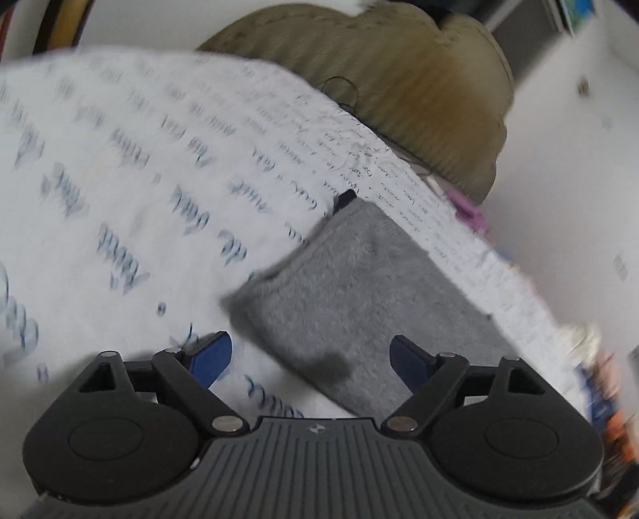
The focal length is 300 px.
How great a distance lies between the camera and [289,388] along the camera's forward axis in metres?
0.151

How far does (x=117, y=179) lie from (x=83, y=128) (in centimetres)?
6.9

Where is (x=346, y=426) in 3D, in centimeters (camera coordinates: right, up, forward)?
(0.7, -3.6, 6.0)

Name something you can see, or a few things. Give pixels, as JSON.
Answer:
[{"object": "sweater", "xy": [359, 292]}]

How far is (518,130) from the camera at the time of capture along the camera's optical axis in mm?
1512

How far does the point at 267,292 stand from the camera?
6.83 inches

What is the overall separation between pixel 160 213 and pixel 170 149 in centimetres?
7.8

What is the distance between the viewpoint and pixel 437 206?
661mm

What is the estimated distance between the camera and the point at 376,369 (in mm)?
190

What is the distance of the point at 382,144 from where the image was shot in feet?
2.293

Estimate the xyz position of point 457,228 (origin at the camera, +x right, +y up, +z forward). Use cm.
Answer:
(34.3, 9.5, 65.6)

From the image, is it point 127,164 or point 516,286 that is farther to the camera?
point 516,286

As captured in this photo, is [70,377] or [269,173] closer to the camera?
[70,377]

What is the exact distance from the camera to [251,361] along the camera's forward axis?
0.483ft

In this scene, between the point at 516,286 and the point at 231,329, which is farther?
the point at 516,286

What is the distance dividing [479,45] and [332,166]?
3.966 feet

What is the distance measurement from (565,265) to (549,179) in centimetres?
65.3

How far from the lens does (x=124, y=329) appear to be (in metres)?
0.114
